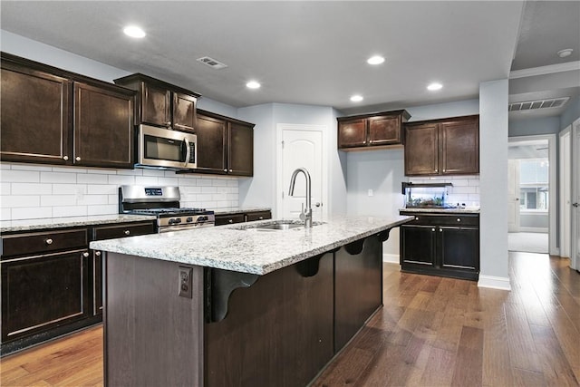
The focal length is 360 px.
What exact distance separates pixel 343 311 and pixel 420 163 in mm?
3184

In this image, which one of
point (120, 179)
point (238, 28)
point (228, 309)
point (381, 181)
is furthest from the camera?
point (381, 181)

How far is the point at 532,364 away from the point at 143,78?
3.94 meters

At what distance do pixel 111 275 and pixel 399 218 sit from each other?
7.43 feet

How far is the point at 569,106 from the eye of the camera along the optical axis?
525 centimetres

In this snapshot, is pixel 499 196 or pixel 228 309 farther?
pixel 499 196

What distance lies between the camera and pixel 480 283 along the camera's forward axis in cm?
420

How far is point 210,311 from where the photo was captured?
1383 mm

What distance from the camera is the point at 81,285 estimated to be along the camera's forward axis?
282 cm

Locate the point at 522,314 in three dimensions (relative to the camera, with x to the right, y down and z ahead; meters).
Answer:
(2.11, 1.10, 3.23)

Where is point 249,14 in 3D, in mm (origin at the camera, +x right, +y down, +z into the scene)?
(-295, -1312, 2600)

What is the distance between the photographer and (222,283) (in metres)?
1.35

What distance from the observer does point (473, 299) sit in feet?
12.1

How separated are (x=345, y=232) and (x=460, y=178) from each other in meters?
3.72

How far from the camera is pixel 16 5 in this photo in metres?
2.47

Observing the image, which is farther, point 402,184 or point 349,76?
point 402,184

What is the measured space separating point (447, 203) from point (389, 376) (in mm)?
3516

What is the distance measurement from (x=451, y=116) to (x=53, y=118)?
4777 mm

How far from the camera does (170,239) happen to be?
1.74 metres

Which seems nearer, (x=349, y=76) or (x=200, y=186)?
(x=349, y=76)

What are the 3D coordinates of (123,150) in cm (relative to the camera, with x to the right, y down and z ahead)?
(-160, -41, 343)

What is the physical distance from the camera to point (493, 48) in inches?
126

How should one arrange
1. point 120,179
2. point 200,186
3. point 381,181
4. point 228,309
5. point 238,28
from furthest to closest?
point 381,181
point 200,186
point 120,179
point 238,28
point 228,309
